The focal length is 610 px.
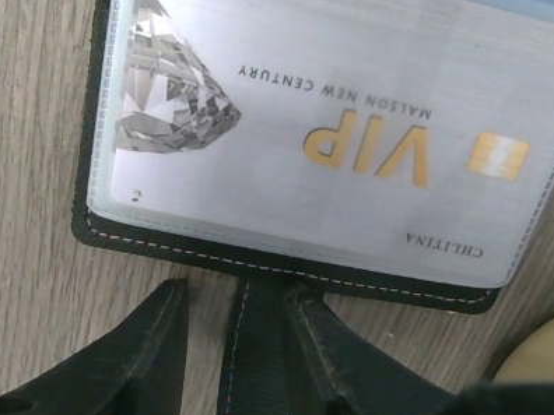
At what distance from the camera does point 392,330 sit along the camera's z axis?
158mm

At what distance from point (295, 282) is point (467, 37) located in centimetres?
6.2

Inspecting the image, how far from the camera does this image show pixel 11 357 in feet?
0.51

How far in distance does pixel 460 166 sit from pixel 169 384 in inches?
2.79

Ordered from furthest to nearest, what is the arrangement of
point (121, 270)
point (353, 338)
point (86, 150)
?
point (121, 270)
point (86, 150)
point (353, 338)

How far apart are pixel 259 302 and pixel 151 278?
0.03 metres

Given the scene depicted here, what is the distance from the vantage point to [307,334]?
4.11 inches

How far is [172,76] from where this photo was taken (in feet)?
0.37

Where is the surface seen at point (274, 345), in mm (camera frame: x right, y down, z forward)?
(-1, 34, 148)

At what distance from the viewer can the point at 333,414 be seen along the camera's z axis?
6.9cm

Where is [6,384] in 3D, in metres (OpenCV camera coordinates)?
(-0.073, 0.048, 0.159)

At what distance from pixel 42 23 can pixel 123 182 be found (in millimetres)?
36

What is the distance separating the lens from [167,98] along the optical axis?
115 millimetres

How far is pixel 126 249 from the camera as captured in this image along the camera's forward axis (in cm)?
13.4

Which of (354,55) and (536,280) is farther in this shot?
(536,280)

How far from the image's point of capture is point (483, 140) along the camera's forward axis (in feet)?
0.40

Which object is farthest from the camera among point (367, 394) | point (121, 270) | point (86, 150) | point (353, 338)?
point (121, 270)

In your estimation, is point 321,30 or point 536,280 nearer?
point 321,30

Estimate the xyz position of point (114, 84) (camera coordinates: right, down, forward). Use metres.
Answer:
(-0.031, -0.023, 0.113)

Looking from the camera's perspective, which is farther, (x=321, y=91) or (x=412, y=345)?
(x=412, y=345)

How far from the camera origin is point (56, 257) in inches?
5.63

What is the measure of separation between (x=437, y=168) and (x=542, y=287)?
54 millimetres
